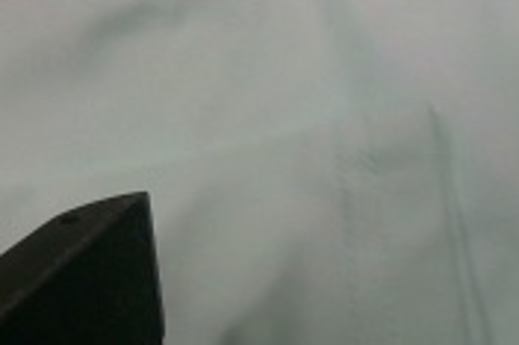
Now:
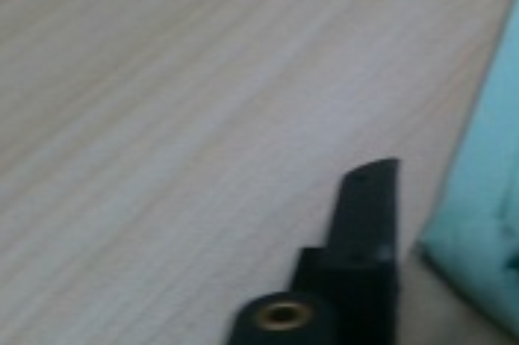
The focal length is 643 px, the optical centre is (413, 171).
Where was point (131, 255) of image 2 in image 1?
out of view
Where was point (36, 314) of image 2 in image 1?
out of view
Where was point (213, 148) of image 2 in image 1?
out of view
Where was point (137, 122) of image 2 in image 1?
out of view
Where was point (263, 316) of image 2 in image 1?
on the gripper
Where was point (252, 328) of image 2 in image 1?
on the gripper
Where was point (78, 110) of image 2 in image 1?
out of view
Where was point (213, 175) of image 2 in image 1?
out of view
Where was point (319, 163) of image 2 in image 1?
out of view
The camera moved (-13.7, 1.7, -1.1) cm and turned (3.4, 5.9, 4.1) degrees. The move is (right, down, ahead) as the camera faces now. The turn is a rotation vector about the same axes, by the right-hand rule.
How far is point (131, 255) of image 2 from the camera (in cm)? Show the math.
Match in image 1: out of view, so can't triangulate
Estimated depth ≈ 11.3 cm
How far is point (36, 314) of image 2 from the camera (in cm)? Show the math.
Match in image 1: out of view, so can't triangulate
Estimated depth ≈ 10.6 cm
